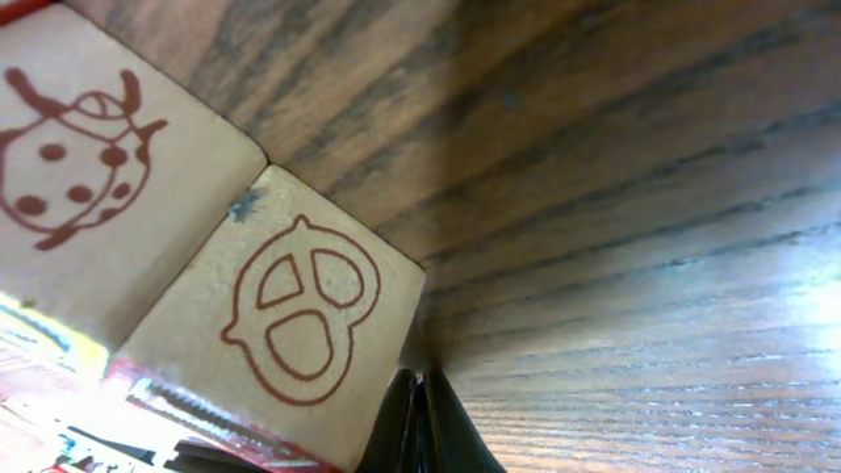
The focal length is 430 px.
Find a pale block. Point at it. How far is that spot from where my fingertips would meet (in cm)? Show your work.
Where the fingertips would meet: pixel (415, 391), depth ≈ 9.5 cm
Pale block: pixel (272, 329), depth ≈ 5.1 cm
Ahead = object depth − fingertip depth = 5.1 − 9.5 = -4.4 cm
Right of the fingertips ≈ -1.7 cm
Down from the fingertips ≈ -2.4 cm
Distance = √(ahead² + right² + down²) = √((-4.4)² + (-1.7)² + (-2.4)²) = 5.3 cm
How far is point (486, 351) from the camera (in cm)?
8.2
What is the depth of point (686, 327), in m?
0.061
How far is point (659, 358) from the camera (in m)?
0.068
